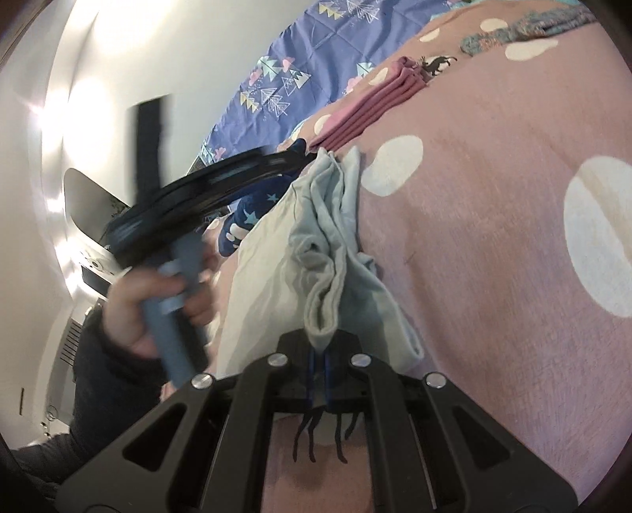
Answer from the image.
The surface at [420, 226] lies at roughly 13.9 centimeters from the camera.
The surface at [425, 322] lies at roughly 11.0 centimeters from the camera.
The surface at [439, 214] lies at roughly 13.1 centimeters from the camera.
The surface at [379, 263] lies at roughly 15.3 centimeters from the camera.
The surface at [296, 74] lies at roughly 83.7 centimeters from the camera.
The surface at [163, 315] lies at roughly 14.3 centimeters from the camera.
